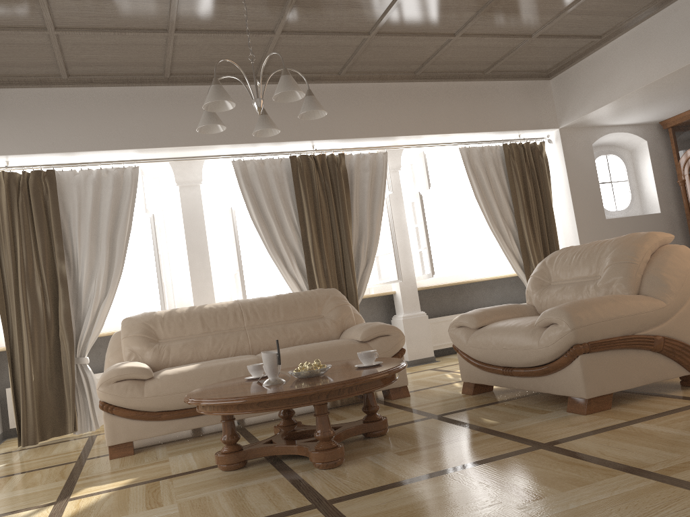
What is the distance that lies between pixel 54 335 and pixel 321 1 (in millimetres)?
3361

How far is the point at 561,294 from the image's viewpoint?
381 centimetres

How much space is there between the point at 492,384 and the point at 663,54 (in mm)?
3494

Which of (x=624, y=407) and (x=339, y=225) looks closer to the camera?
(x=624, y=407)

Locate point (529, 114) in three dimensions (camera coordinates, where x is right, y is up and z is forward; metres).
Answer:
(1.99, 1.56, 6.46)

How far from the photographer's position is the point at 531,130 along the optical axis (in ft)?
21.3

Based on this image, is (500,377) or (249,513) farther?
(500,377)

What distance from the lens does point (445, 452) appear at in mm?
2702

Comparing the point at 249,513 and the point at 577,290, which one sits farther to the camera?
the point at 577,290

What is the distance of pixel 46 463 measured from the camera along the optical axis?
385 centimetres

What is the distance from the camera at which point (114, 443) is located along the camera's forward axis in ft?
12.1

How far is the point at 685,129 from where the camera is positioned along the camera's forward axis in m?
6.73

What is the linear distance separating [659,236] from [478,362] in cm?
132

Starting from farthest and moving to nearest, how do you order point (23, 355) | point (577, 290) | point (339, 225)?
1. point (339, 225)
2. point (23, 355)
3. point (577, 290)

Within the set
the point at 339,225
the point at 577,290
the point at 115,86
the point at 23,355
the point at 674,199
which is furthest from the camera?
the point at 674,199

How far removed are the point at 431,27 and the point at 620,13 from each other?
174 centimetres

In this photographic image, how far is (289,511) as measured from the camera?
7.22ft

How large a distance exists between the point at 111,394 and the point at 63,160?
7.90 feet

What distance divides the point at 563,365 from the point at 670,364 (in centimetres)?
60

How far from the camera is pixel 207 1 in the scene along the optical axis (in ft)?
13.3

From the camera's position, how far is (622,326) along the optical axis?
122 inches

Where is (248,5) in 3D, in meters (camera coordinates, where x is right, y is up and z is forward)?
(-0.68, 1.78, 4.19)

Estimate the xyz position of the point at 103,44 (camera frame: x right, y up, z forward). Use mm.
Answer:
(-1792, 1592, 4432)
